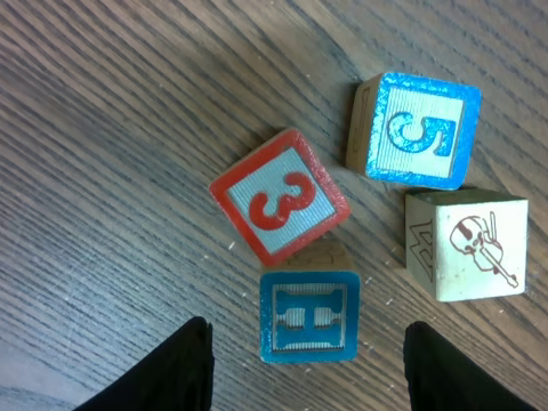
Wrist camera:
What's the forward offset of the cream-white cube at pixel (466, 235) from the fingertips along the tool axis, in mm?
26 millimetres.
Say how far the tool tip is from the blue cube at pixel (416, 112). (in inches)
3 inches.
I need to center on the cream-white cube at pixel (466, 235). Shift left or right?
Right.
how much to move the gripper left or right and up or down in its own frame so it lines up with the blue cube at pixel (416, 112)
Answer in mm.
Right 27 millimetres / up 51 millimetres.
